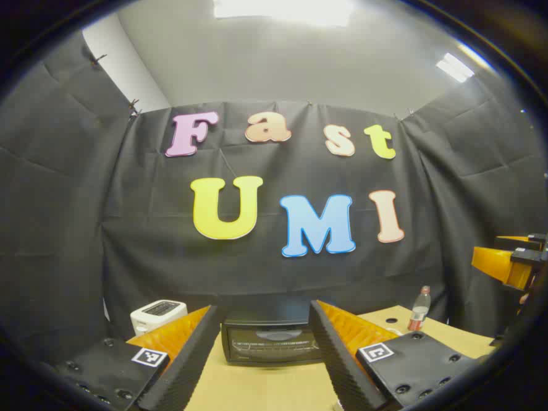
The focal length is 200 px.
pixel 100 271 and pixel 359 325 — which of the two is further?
pixel 100 271

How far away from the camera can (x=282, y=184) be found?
0.986 m

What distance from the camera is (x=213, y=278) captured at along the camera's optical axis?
0.810 metres

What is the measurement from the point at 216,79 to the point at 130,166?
1.569 metres

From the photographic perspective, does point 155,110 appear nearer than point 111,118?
No

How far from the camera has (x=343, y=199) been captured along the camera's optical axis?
3.241ft

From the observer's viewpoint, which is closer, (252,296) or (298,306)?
(298,306)

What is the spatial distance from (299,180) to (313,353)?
85.9cm

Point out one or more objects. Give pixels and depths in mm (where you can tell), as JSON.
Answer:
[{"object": "table", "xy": [257, 403]}, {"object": "closed electric oven", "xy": [272, 342], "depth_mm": 415}]

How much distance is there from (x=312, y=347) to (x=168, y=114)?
155.8 centimetres

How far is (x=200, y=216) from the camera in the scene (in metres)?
0.884

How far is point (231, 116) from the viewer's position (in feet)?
3.690

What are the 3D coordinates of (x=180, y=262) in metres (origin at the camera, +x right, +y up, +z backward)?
(-0.427, -0.299, -0.800)

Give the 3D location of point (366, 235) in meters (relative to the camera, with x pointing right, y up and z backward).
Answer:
(0.483, -0.170, -0.933)

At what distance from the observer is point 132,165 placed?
885 millimetres

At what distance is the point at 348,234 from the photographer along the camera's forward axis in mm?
929

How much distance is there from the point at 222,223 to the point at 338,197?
600 mm

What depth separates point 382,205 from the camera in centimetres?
99.0
